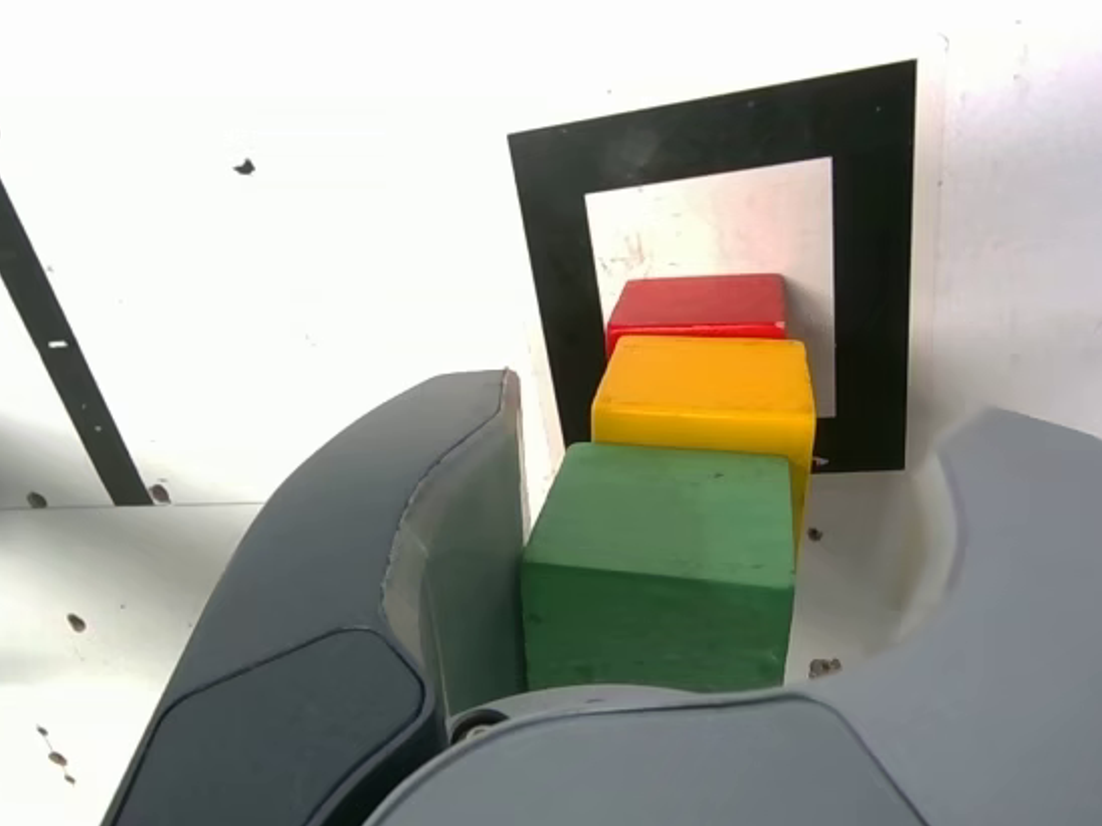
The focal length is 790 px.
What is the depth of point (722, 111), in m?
0.19
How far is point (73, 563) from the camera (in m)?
0.34
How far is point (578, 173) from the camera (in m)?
0.21
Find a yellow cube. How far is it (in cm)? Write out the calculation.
Position in the image: (672, 390)
Edges: (594, 408), (813, 443)
Apparent size = √((813 − 594)² + (443 − 408)²) = 222 px
Actual size ≈ 4.0 cm
Depth = focal length × actual size / apparent size = 790 × 4.0 / 222 = 14.2 cm
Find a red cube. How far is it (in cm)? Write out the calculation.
Position in the image: (686, 304)
Edges: (610, 318), (782, 300)
Apparent size = √((782 − 610)² + (318 − 300)²) = 173 px
Actual size ≈ 4.1 cm
Depth = focal length × actual size / apparent size = 790 × 4.1 / 173 = 18.7 cm
